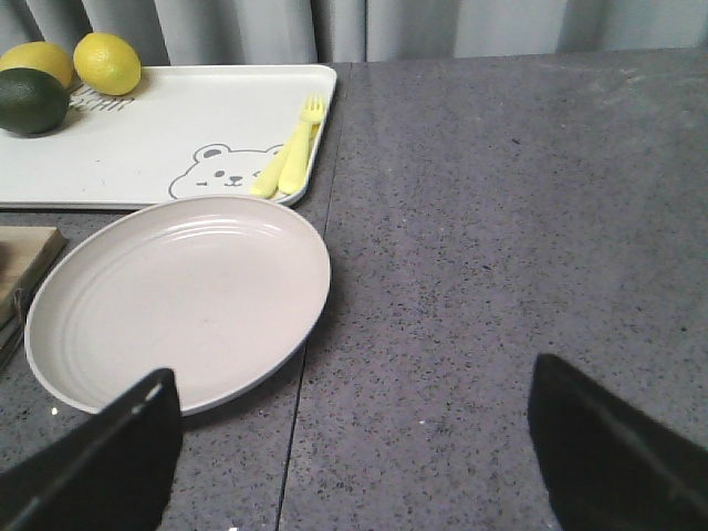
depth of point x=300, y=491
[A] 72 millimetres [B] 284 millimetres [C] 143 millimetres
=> [B] 284 millimetres
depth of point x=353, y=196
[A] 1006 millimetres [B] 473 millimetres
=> [B] 473 millimetres
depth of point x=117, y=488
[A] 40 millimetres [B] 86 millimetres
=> [B] 86 millimetres
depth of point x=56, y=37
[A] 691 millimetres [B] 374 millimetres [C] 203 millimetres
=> [A] 691 millimetres
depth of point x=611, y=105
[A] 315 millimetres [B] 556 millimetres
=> [B] 556 millimetres
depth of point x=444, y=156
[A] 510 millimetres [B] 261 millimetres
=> [A] 510 millimetres
